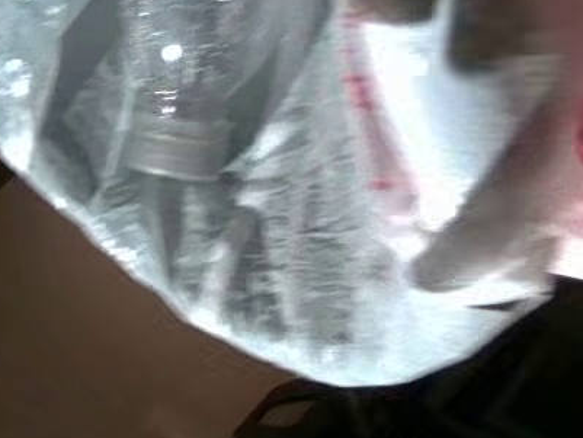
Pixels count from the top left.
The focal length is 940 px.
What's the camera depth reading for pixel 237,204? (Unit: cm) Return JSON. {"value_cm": 30.2}
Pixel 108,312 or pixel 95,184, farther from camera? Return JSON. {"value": "pixel 108,312"}
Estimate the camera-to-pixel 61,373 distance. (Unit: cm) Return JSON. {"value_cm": 92.4}
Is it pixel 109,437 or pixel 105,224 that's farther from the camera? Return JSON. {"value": "pixel 109,437"}
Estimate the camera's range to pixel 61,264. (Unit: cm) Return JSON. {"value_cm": 91.0}
